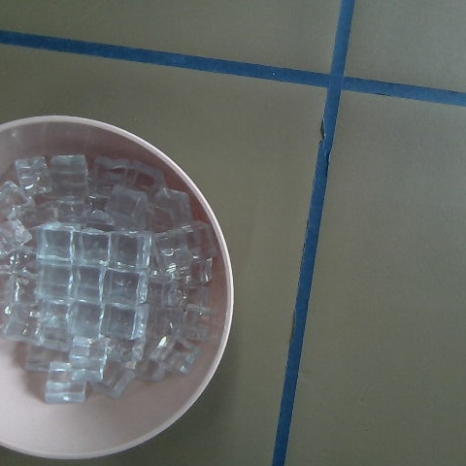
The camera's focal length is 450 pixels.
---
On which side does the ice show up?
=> left
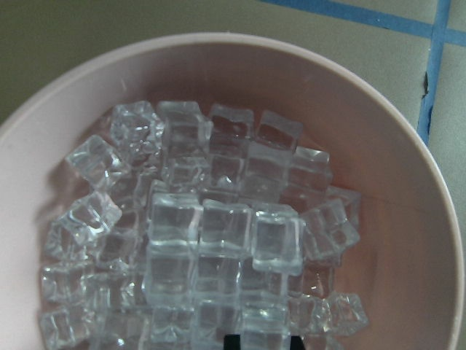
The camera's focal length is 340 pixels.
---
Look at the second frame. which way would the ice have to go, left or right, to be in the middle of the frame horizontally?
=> right
